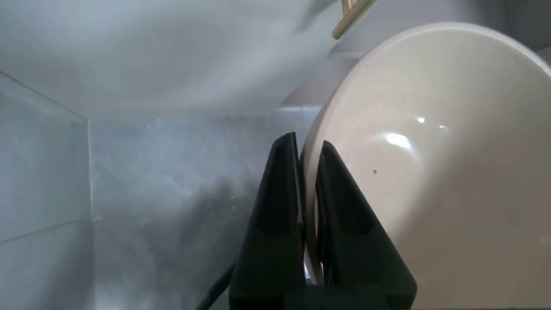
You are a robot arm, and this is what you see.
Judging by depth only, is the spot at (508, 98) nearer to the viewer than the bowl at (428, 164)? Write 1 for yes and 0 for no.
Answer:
1
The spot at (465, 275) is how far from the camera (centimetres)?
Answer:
Approximately 14.9 cm.
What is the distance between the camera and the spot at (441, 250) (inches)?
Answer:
Approximately 6.2 in.
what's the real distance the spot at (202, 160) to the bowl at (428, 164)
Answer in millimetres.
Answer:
Approximately 679 mm.
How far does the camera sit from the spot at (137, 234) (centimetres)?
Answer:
Approximately 73.6 cm.
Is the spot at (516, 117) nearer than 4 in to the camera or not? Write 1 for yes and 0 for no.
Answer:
0
